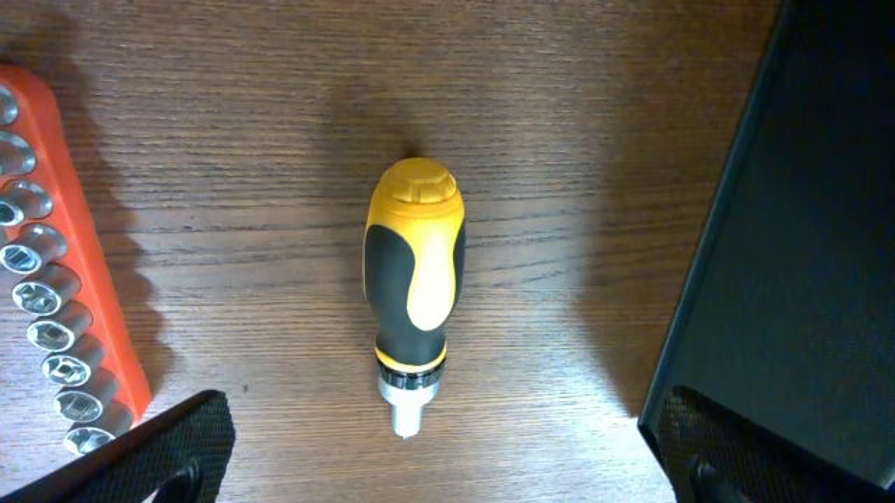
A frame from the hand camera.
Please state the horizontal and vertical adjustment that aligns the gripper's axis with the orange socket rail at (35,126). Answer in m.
0.103 m to the left, then 0.051 m up
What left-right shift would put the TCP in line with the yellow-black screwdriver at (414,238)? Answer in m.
0.008 m to the left
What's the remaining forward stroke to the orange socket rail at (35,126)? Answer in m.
0.044 m
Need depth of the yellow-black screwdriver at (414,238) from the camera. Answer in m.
0.119 m
